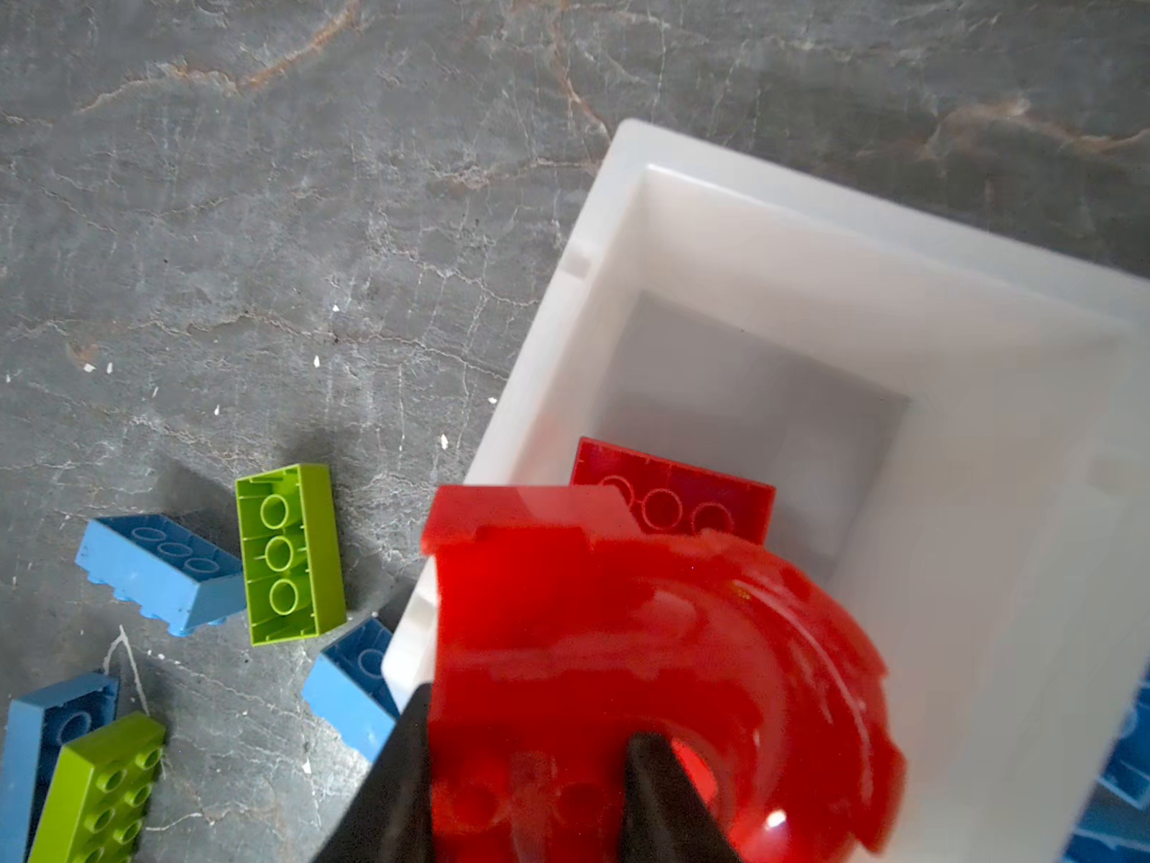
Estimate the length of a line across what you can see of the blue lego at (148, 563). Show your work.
Physical size ≈ 6.9 cm
Opposite edges: (87, 529), (234, 613)
Size in pixels = √((234 - 87)² + (613 - 529)²) = 169 px
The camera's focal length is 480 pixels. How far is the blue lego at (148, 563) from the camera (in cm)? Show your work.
Distance = focal length · physical size / size in pixels = 480 · 6.9 / 169 = 19.6 cm
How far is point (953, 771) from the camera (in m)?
0.09
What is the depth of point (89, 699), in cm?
22.5
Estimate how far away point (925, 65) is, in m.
0.17
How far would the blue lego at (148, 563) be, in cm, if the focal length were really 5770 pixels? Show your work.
Distance = focal length · physical size / size in pixels = 5770 · 6.9 / 169 = 235.6 cm
